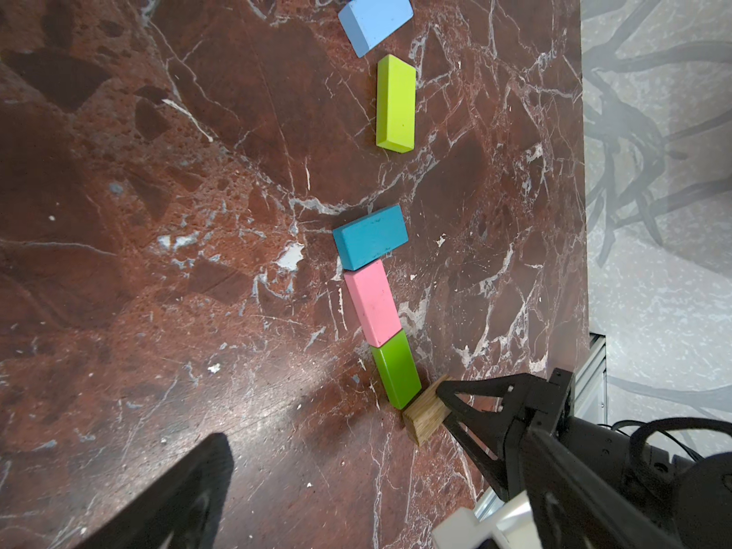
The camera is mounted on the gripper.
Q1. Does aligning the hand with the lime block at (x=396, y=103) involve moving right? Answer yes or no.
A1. Yes

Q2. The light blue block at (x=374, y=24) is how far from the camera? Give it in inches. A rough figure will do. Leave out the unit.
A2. 9

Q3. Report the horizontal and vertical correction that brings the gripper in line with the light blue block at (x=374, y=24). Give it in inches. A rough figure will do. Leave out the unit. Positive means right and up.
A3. 0, 5

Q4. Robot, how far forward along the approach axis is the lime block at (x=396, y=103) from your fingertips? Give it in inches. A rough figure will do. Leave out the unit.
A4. 8

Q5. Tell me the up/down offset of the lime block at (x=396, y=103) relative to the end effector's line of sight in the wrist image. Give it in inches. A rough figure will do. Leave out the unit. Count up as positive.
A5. 4

